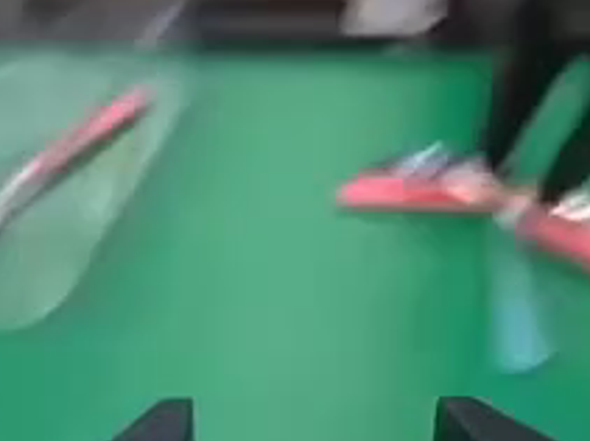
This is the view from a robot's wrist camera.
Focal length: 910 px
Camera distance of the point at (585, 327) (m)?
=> Approx. 0.431 meters
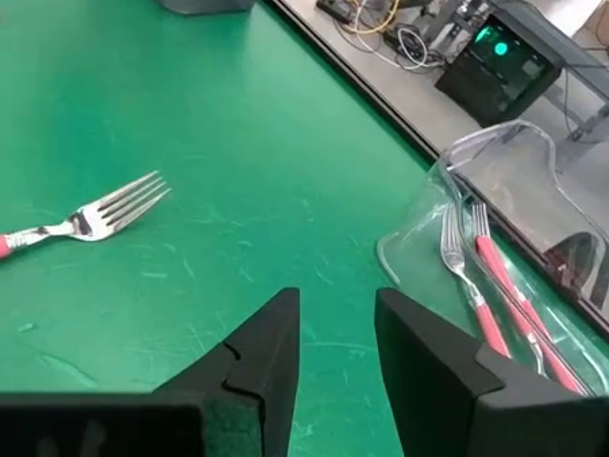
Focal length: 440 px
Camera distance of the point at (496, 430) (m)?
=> Approx. 0.053 meters
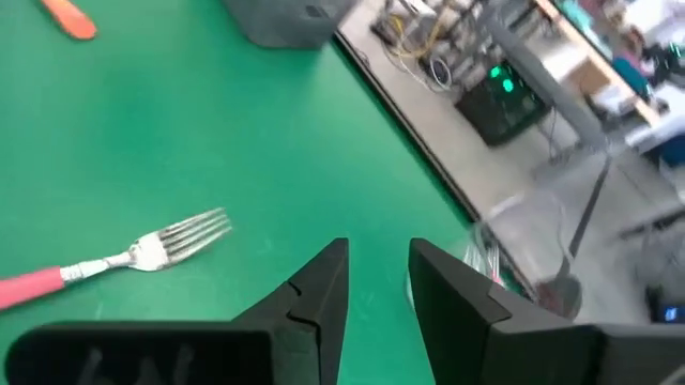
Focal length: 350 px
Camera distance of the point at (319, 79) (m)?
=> Approx. 0.442 meters
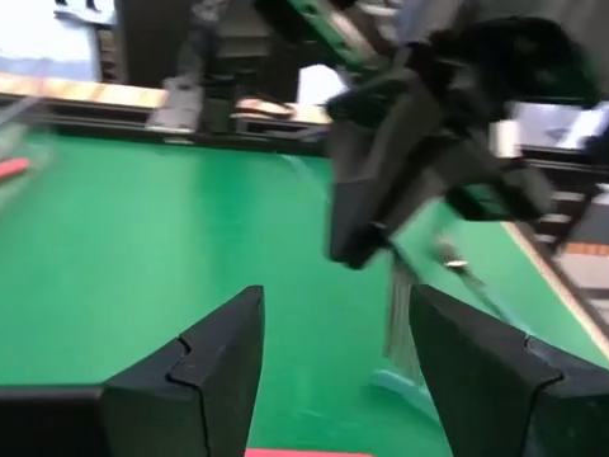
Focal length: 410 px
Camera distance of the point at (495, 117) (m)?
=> Approx. 0.193 meters
